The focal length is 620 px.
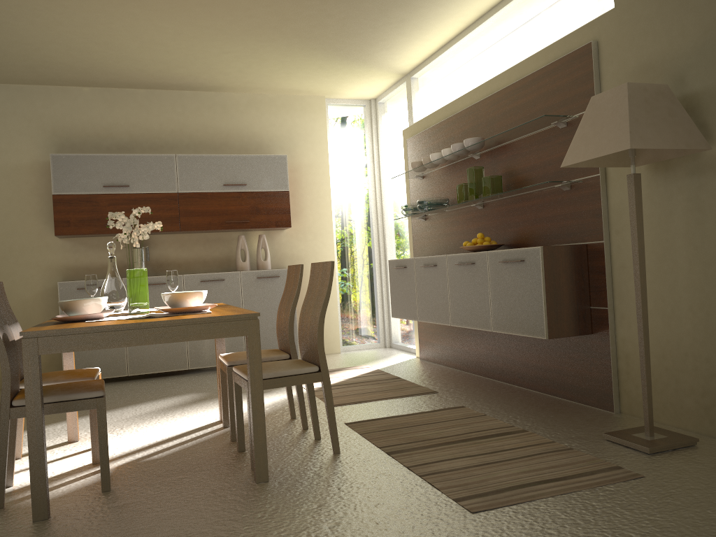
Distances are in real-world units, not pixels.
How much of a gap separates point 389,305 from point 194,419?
3547mm

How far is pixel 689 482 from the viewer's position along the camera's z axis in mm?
2566

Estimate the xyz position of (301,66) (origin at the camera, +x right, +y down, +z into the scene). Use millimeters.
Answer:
(-556, -1994, 6129)

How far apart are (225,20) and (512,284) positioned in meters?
3.05

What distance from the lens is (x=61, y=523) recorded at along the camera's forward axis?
254 cm

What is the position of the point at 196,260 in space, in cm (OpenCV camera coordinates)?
(-174, -9, 668)

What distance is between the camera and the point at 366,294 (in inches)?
293

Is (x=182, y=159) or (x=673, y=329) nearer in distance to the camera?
(x=673, y=329)

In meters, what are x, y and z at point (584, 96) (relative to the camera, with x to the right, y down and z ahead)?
(1.40, -1.07, 3.83)

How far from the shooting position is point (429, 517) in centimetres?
238

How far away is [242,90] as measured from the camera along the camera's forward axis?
22.3 feet

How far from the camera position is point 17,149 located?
613cm

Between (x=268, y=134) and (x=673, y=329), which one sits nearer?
(x=673, y=329)

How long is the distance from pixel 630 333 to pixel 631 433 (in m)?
0.67

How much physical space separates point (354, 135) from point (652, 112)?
4.78 metres

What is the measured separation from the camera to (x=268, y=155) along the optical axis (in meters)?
6.62

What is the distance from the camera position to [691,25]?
3.13 metres

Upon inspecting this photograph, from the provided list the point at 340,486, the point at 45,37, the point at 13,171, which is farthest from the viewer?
the point at 13,171

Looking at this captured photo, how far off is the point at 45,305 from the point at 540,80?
506 centimetres

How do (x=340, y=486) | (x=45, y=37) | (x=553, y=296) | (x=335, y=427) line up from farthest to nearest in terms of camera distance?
(x=45, y=37), (x=553, y=296), (x=335, y=427), (x=340, y=486)

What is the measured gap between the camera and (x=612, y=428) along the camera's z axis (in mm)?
3435

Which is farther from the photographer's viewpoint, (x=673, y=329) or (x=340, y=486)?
(x=673, y=329)

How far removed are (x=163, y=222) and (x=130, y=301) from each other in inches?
118
